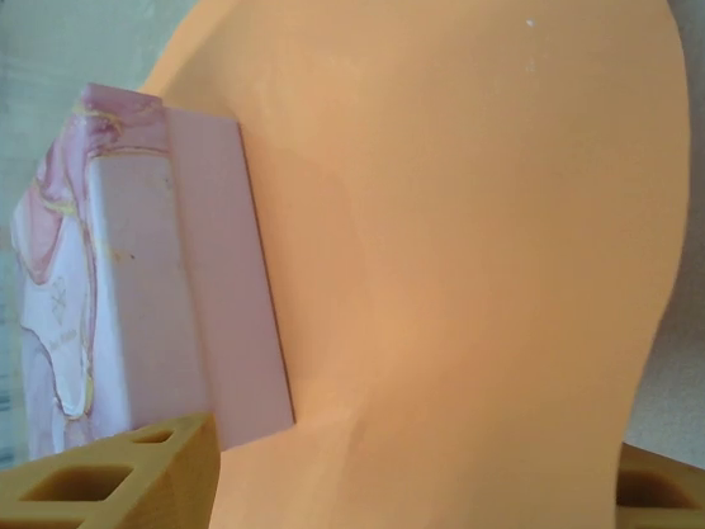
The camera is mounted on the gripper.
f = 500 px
Pixel (228, 525) lies at roughly 25.6 cm from the camera.
In camera coordinates, pixel (424, 447) has a depth of 16.7 cm.
The distance from the camera to pixel (264, 217) is 22.8 cm.
From where the picture was taken, pixel (490, 365) is about 14.8 cm away.
Pixel (264, 217) and pixel (348, 274) are 6.0 cm apart.
Pixel (348, 274) has a depth from the camera of 19.0 cm.
The estimated depth of pixel (76, 17) from the camera is 41.4 cm.
